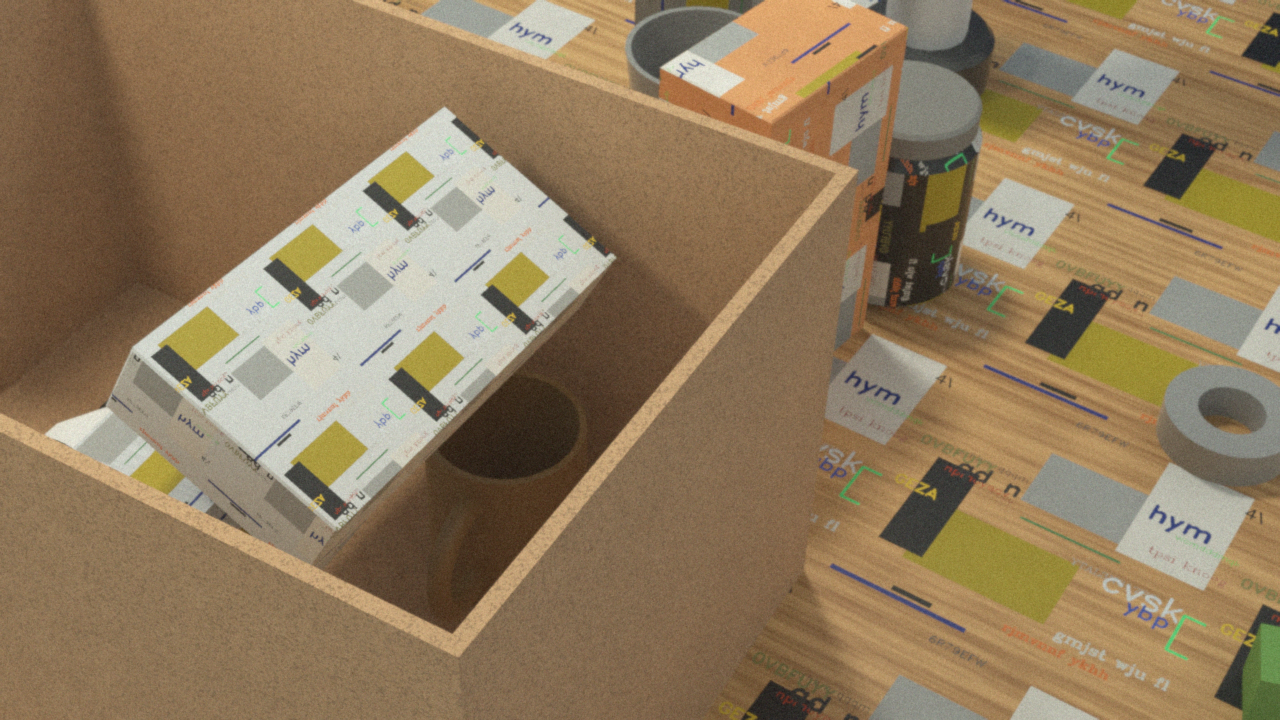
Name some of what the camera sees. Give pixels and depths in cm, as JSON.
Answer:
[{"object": "mug", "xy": [499, 508], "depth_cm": 76.1}]

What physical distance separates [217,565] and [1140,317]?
567mm

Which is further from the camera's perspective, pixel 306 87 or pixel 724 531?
pixel 306 87

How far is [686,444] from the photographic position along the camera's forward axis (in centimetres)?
62.3

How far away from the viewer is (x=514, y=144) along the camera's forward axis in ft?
2.49

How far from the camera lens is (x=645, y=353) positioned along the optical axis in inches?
31.20

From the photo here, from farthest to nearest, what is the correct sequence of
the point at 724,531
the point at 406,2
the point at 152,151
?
the point at 406,2 > the point at 152,151 > the point at 724,531

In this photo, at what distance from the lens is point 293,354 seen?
0.63 metres

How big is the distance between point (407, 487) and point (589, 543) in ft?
0.97

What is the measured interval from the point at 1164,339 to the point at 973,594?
0.683ft

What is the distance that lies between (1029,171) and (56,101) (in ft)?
1.71

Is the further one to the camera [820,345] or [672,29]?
[672,29]

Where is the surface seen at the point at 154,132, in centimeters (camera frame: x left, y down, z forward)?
(22.5, -10.6, 87.5)

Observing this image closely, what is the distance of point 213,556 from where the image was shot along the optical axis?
0.55 m

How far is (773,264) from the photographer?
64.3 centimetres

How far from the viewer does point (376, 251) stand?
674 mm

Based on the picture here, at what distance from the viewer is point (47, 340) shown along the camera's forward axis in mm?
910

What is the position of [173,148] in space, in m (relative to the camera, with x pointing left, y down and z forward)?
(0.217, -0.098, 0.875)
